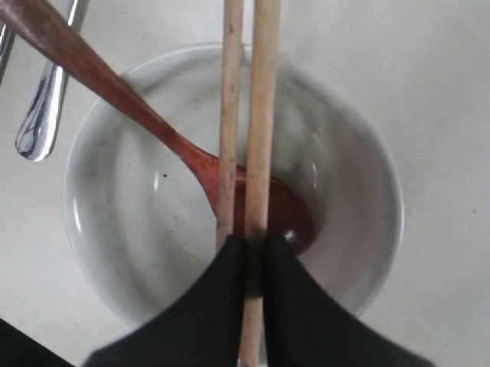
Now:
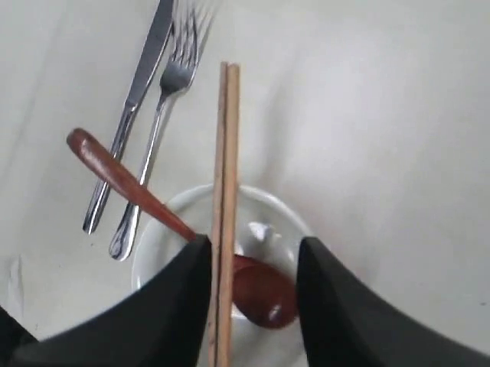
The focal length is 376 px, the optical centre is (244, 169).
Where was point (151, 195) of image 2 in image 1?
[94, 56]
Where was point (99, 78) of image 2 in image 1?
out of view
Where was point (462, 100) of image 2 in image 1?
out of view
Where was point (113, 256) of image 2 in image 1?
[23, 153]
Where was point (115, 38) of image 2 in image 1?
out of view
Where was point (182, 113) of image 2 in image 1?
out of view
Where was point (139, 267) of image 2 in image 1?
[73, 178]
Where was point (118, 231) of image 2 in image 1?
[28, 116]
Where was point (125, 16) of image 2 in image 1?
out of view
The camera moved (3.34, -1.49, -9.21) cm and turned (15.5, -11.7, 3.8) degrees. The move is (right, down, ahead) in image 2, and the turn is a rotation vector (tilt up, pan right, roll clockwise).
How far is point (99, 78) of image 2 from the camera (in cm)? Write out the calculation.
In image 1: out of view, so can't triangulate
Estimated depth ≈ 31.4 cm
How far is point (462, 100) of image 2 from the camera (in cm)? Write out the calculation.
In image 1: out of view, so can't triangulate
Estimated depth ≈ 22.5 cm
